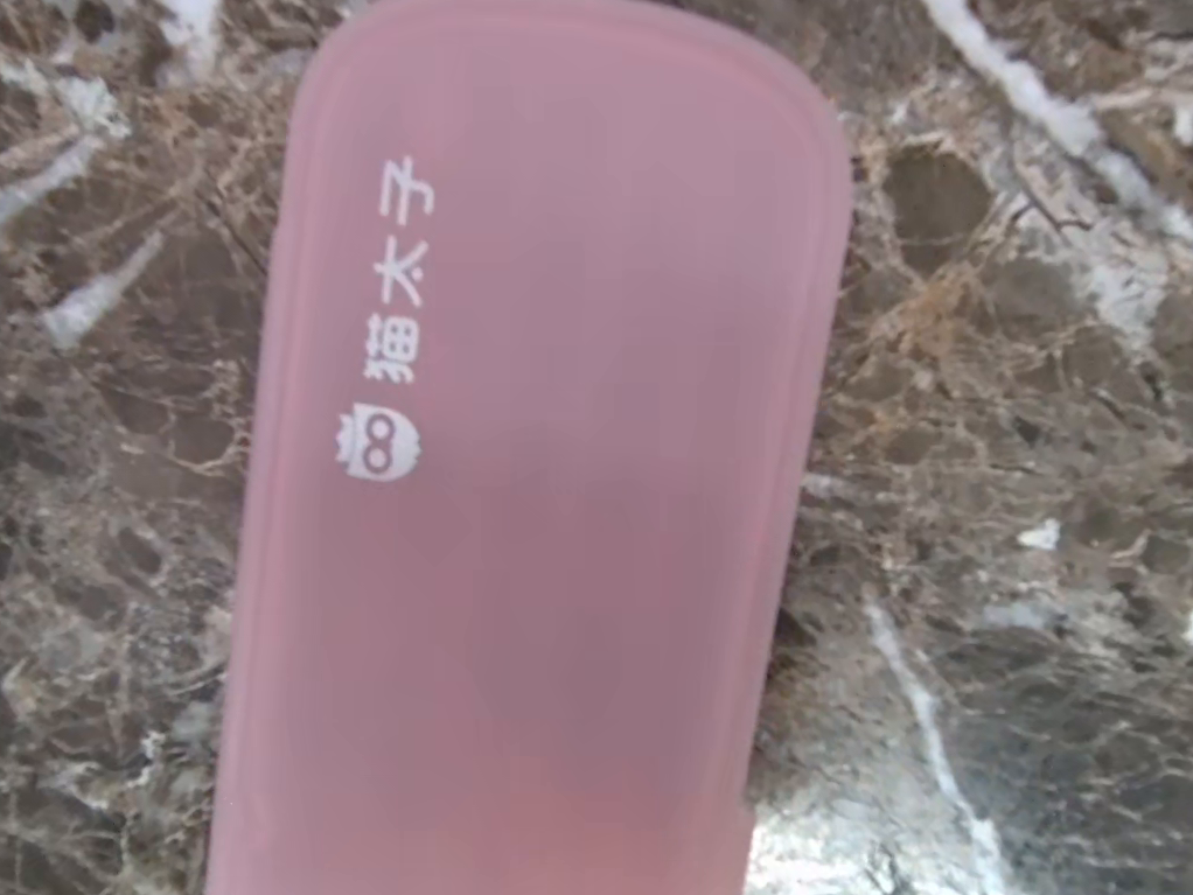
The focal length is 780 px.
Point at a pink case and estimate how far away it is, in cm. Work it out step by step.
Pixel: (571, 175)
Edge pixels: (238, 586), (766, 657)
Size in the image = sqrt((766 - 238)^2 + (657 - 586)^2) = 533 px
True size ≈ 7.4 cm
Distance from the camera = focal length * true size / size in the image = 780 * 7.4 / 533 = 10.8 cm
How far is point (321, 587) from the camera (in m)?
0.106
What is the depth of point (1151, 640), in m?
0.128
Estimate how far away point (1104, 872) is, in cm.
13.3
